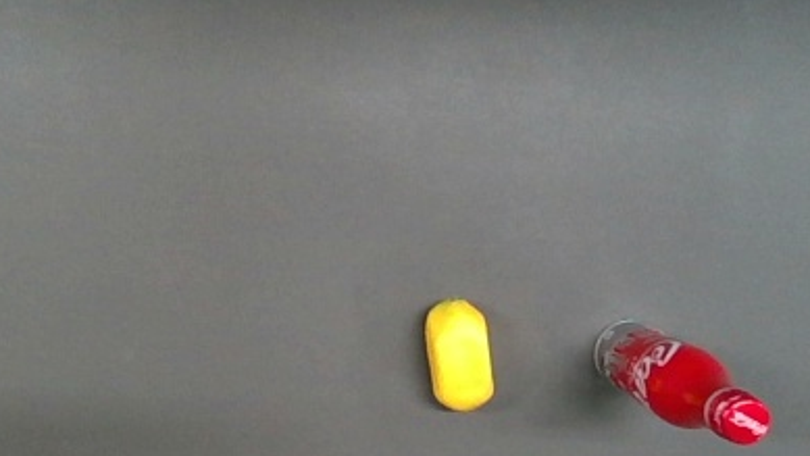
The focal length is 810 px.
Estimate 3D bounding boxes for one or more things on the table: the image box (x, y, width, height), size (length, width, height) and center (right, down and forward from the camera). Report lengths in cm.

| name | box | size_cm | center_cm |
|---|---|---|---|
| red soda bottle | [593, 321, 180, 125] | [4.4, 4.3, 18.3] | [16.2, 9.4, 53.3] |
| yellow block | [425, 300, 68, 112] | [7.6, 4.3, 4.6] | [3.7, 9.2, 59.0] |

